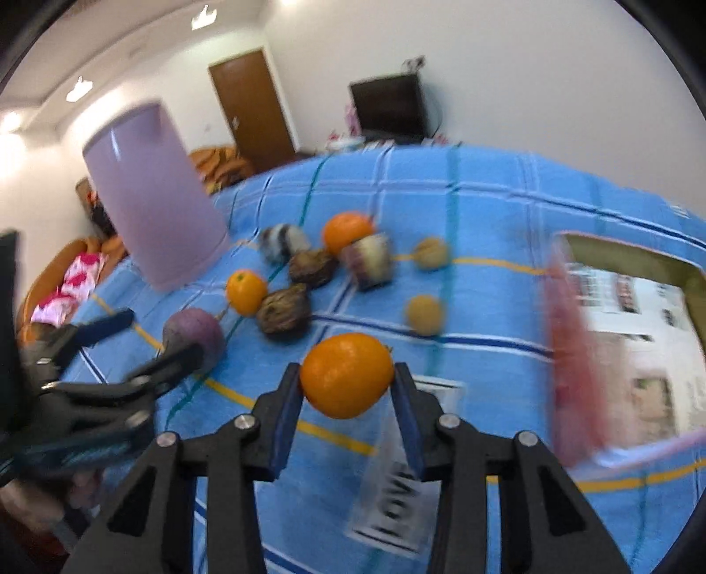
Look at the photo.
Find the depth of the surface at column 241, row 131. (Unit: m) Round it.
Approx. 3.37 m.
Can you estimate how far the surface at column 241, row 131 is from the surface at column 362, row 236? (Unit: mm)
Approx. 4377 mm.
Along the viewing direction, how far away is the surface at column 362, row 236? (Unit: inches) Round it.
Approx. 9 in.
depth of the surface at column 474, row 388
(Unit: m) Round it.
Approx. 0.13 m.
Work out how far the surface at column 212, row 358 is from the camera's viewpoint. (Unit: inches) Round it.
Approx. 7 in.
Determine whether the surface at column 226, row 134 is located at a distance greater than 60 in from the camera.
Yep.
